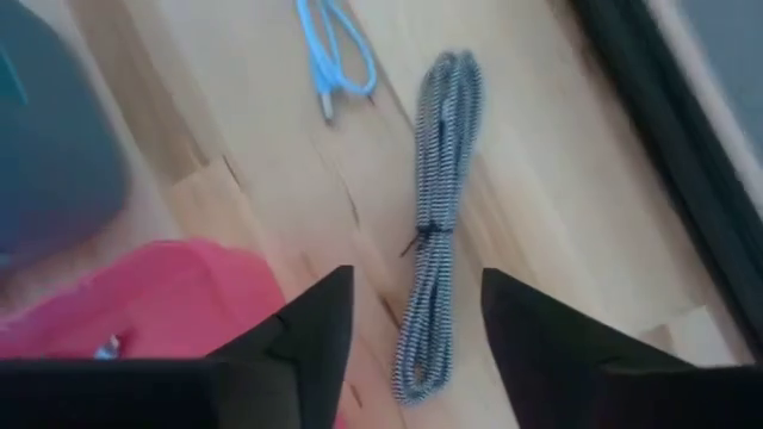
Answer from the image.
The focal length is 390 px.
### Compared with the jaws, is the teal bin at 62,166 on the left or the right?
1. left
2. right
1

### In the wrist-mounted camera's picture, how far above or below the tool's aim does the teal bin at 62,166 appear?
1. down 2.0 cm
2. up 2.0 cm
2

